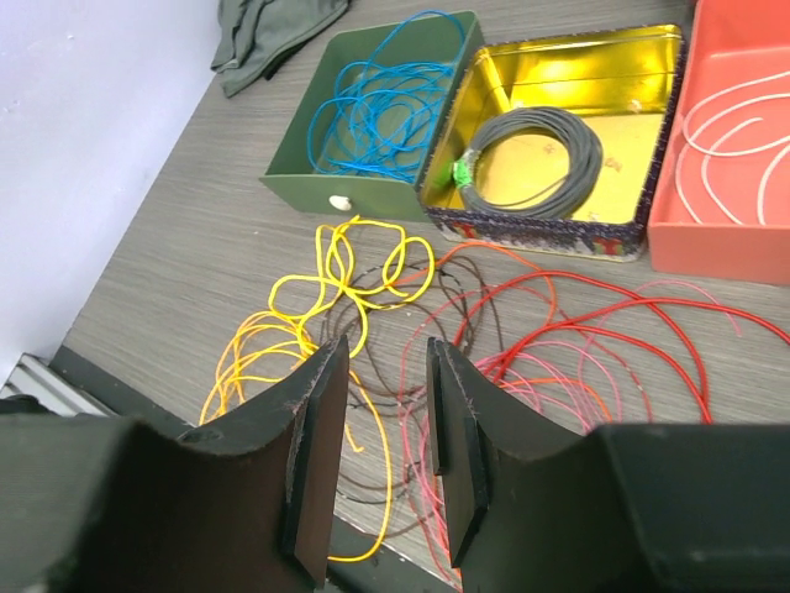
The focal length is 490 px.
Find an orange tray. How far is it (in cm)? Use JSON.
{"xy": [736, 240], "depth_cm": 27.0}
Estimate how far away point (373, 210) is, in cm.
46.2
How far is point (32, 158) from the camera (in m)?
0.645
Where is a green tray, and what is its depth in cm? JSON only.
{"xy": [426, 40], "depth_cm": 49.7}
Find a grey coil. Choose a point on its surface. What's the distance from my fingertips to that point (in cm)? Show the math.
Where the fingertips would meet: pixel (387, 354), depth ≈ 14.9 cm
Grey coil: pixel (552, 122), depth ≈ 40.7 cm
Ahead = object depth − fingertip depth = 40.7 − 14.9 = 25.8 cm
Right of the fingertips ≈ 13.4 cm
Down from the fingertips ≈ -16.4 cm
Straight-line distance = √(ahead² + right² + down²) = √(25.8² + 13.4² + (-16.4)²) = 33.4 cm
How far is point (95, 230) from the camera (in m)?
0.726
